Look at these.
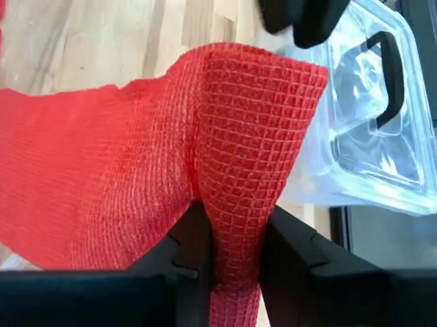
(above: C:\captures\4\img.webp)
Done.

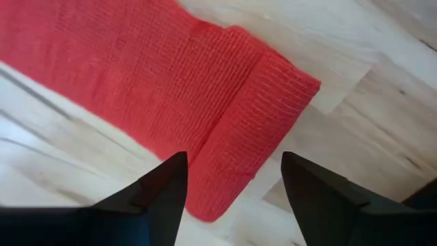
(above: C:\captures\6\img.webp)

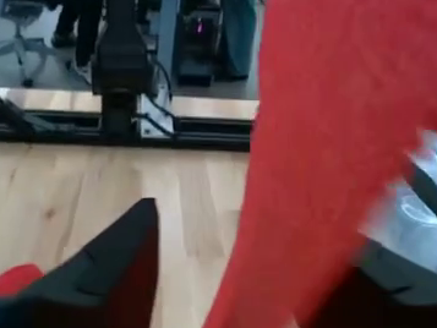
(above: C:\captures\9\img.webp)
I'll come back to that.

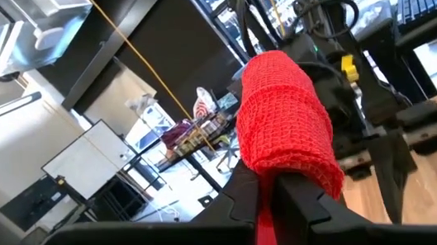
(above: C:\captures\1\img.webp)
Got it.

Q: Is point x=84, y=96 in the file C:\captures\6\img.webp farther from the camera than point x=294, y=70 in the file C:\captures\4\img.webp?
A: Yep.
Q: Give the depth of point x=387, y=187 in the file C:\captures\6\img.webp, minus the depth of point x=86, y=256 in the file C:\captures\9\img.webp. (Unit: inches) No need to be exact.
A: 2 in.
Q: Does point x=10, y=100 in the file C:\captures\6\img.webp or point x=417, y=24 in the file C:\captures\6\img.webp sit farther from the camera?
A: Point x=10, y=100 in the file C:\captures\6\img.webp.
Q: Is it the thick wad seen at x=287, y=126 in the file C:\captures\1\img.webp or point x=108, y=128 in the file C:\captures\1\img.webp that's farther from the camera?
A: Point x=108, y=128 in the file C:\captures\1\img.webp.
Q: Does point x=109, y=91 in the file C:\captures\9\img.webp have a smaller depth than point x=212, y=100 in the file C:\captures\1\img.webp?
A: Yep.
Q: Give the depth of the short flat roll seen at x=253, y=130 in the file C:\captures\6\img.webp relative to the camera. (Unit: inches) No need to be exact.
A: 4 in.
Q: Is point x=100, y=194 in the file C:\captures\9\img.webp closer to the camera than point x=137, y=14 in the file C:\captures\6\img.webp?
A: Nope.
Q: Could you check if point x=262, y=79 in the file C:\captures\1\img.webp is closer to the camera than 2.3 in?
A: Nope.
